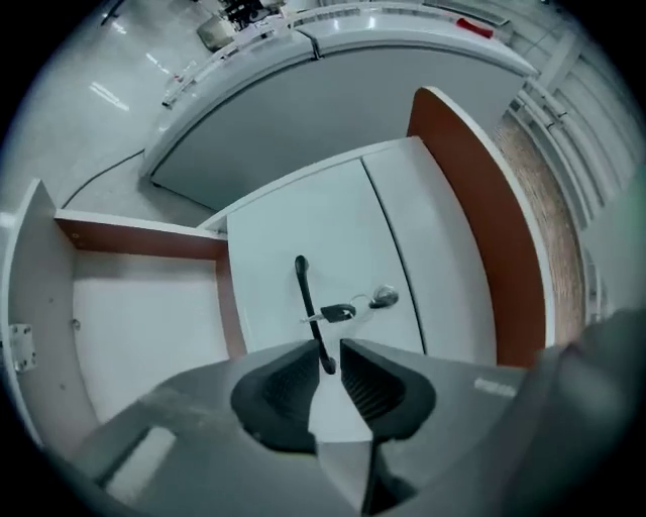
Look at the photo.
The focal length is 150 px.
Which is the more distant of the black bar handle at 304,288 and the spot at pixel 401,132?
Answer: the spot at pixel 401,132
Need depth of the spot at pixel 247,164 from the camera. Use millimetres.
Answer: about 453 millimetres
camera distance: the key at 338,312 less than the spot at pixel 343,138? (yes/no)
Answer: yes
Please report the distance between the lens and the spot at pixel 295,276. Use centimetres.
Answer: about 15 centimetres
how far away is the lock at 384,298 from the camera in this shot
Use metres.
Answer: about 0.12 metres
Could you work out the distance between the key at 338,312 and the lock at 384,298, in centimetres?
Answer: about 4 centimetres
